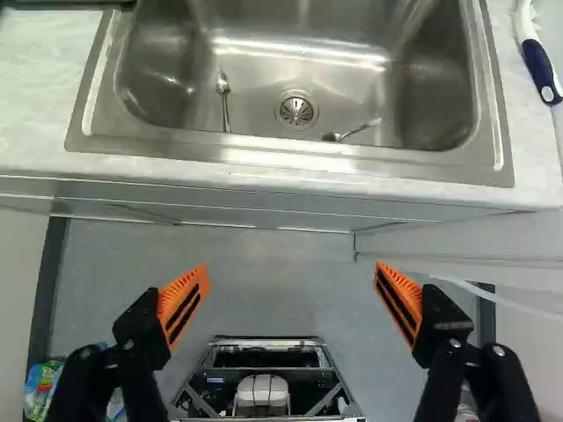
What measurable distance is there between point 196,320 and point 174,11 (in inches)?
45.42

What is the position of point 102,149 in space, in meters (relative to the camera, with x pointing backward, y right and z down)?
(-0.278, -0.249, -0.095)

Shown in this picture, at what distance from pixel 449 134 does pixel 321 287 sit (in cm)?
92.8

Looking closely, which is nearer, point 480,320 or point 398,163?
point 398,163

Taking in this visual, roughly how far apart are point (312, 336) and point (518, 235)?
0.96m

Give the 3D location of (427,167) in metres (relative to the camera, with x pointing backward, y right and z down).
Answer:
(-0.299, 0.198, -0.075)

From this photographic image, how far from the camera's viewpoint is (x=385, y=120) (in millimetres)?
533

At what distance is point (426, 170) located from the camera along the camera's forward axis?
0.980 feet

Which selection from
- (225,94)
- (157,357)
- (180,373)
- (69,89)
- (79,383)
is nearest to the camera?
(79,383)

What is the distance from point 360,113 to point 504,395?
0.58m

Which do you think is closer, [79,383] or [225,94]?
[79,383]

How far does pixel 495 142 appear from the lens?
30.8cm

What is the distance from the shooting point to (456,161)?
11.93 inches

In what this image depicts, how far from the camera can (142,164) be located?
279 millimetres

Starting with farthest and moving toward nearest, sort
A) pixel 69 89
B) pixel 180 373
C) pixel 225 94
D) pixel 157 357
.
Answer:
pixel 180 373 > pixel 225 94 > pixel 69 89 > pixel 157 357

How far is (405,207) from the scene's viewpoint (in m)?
0.35

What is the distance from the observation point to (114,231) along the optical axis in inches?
42.63

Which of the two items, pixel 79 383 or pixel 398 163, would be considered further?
pixel 398 163

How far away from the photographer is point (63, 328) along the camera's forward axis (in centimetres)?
101.1

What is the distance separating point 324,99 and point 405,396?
1.46 metres

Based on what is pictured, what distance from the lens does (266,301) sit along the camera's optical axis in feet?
3.60

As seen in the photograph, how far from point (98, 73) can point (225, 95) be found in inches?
10.99

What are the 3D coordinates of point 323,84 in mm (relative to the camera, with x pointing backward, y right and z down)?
(-547, 90, -352)
